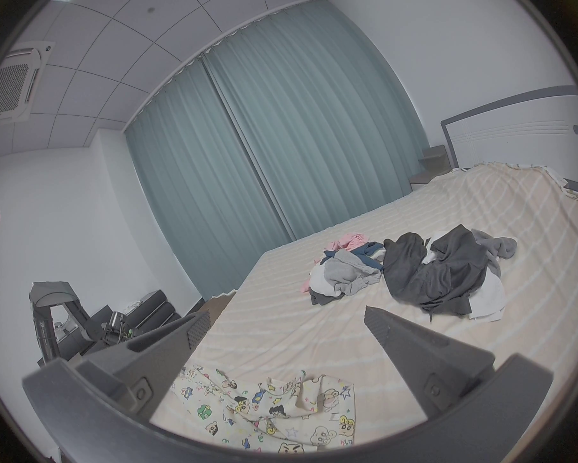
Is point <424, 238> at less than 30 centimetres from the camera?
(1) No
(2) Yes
(1)
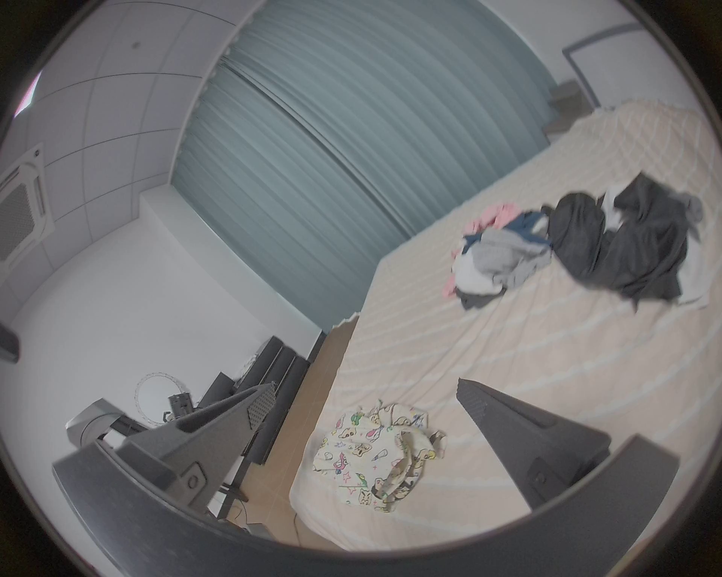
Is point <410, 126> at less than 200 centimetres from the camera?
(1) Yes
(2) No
(1)
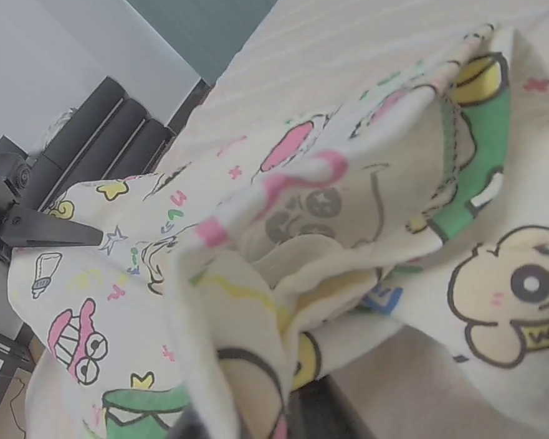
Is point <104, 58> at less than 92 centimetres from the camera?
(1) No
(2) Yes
(1)
